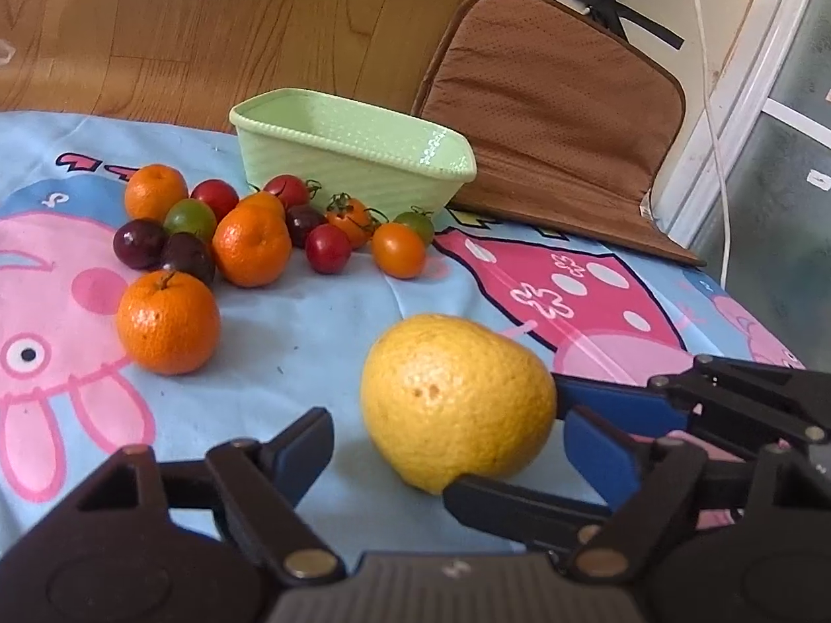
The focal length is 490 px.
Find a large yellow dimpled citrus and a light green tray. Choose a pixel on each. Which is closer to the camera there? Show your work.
Large yellow dimpled citrus: pixel (452, 397), depth: about 14.1 cm
Light green tray: pixel (397, 162), depth: about 28.8 cm
Comparison: 14.1 < 28.8
Closer to the camera: large yellow dimpled citrus
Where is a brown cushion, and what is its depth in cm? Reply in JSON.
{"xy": [570, 120], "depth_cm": 56.7}
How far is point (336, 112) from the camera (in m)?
0.426
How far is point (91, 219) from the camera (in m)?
0.217
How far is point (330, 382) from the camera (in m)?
0.196
